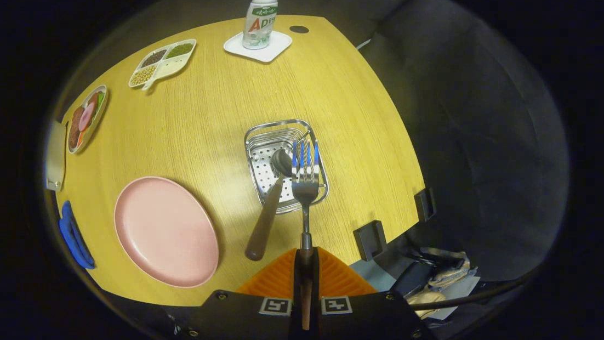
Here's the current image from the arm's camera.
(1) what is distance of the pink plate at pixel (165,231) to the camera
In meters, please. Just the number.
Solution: 0.206
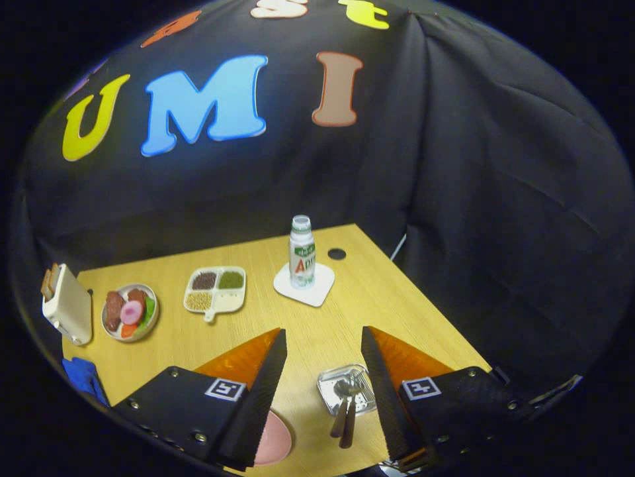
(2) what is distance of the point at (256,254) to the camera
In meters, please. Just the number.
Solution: 0.667
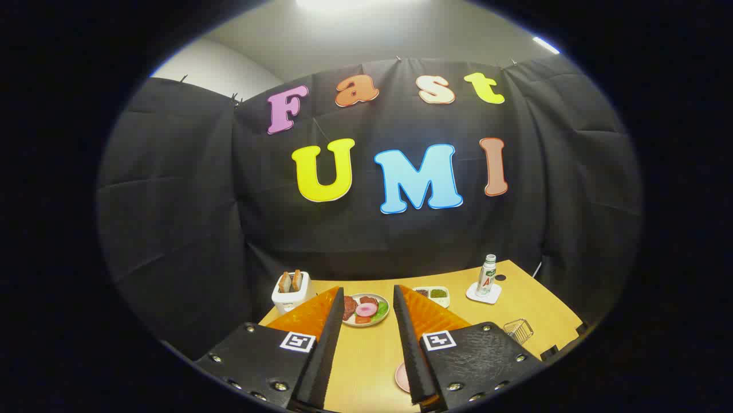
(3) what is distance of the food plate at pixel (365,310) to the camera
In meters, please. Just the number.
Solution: 0.560
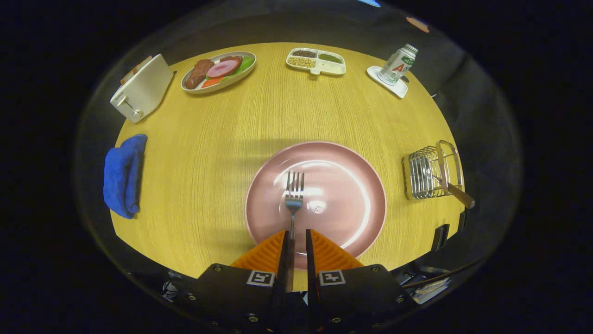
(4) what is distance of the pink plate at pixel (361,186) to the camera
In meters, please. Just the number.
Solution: 0.219
